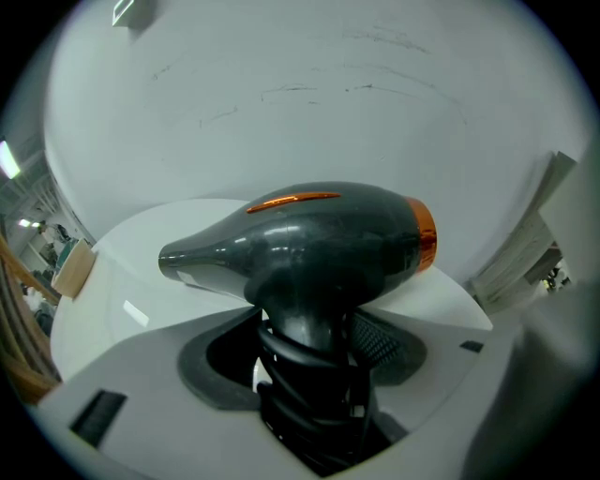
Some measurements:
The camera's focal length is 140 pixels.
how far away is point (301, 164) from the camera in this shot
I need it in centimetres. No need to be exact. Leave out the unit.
24
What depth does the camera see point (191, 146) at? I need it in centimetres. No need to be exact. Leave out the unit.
22
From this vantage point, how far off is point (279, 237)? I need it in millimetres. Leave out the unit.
74
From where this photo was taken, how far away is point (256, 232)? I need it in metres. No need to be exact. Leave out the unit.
0.08
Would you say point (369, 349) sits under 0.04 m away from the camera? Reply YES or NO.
NO
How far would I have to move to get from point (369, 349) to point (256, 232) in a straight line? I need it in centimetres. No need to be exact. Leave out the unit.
10
